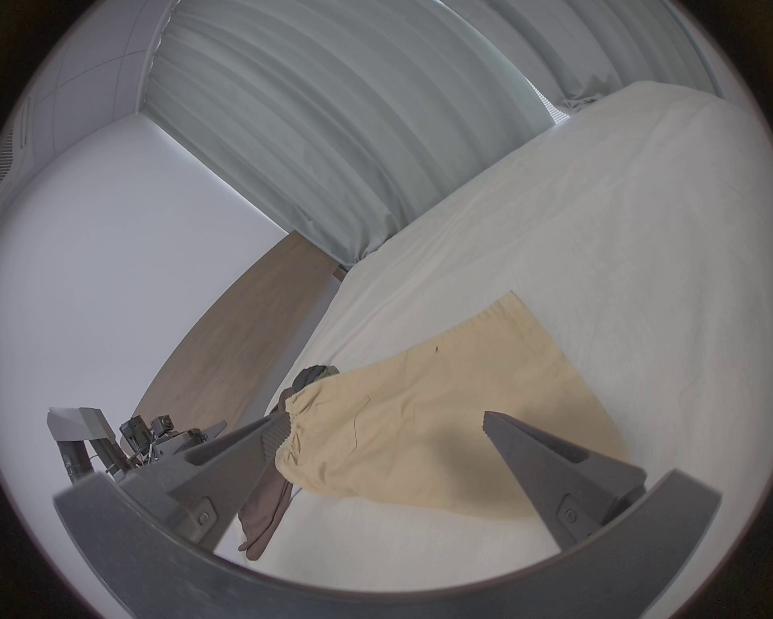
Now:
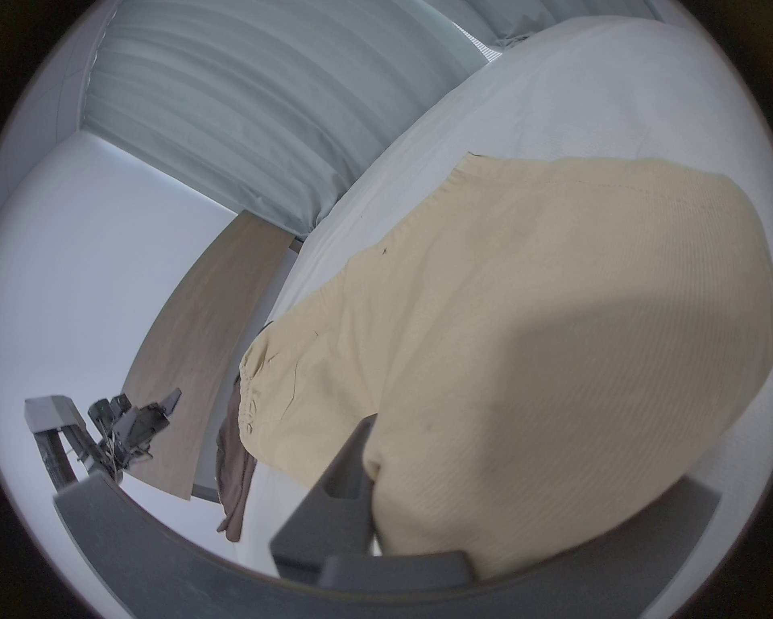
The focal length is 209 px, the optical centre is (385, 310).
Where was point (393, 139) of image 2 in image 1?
[451, 190]
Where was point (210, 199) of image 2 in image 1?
[262, 213]
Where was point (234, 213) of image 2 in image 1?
[285, 232]
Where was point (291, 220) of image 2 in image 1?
[338, 249]
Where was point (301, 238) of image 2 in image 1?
[345, 267]
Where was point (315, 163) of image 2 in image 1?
[371, 200]
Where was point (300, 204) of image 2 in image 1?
[349, 235]
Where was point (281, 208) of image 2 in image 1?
[331, 235]
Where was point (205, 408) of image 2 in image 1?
[230, 420]
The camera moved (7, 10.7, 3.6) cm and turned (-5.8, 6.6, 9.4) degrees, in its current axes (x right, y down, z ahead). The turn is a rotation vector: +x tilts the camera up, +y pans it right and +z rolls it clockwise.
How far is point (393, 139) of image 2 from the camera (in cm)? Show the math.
In image 1: (451, 190)
Lens distortion: too large to triangulate
Depth by eye ≈ 83.3 cm
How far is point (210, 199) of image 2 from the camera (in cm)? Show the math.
In image 1: (262, 213)
Lens distortion: too large to triangulate
Depth by eye ≈ 100.4 cm
